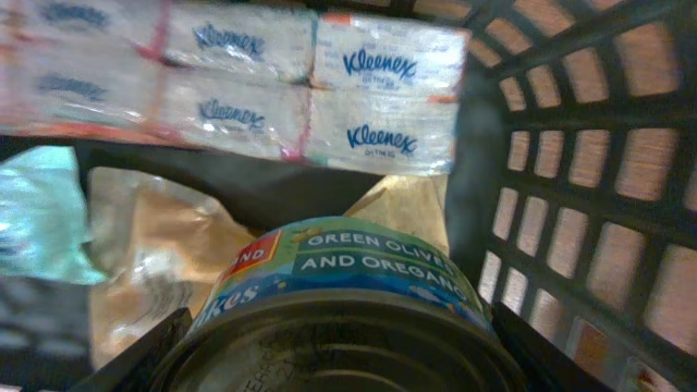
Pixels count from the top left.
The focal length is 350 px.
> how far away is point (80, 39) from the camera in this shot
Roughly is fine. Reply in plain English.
Looks like 13 cm.
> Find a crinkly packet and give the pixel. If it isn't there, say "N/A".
(147, 256)
